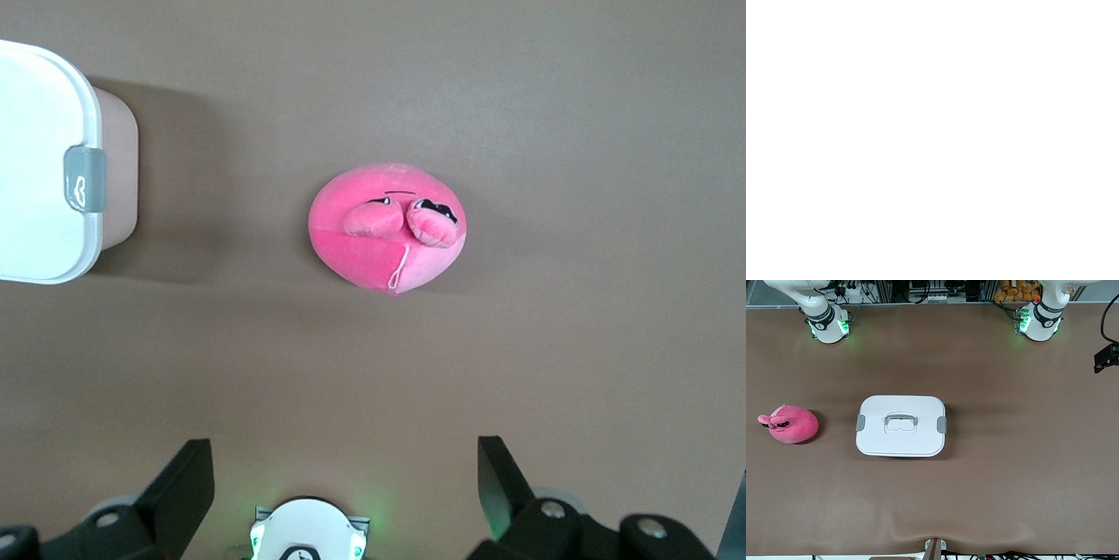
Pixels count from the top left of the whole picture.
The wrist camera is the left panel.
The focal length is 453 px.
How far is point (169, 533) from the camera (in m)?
0.118
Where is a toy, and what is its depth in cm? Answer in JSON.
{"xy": [389, 227], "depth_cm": 42.8}
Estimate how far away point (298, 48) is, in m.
0.563
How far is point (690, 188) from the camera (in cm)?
60.1
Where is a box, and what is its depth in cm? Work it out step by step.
Location: (41, 163)
Edge pixels: (69, 63), (69, 280)
Apparent span = 280 - 63 = 217 px
Real span ≈ 22.1 cm
Depth = focal length × real span / apparent span = 453 × 22.1 / 217 = 46.1 cm
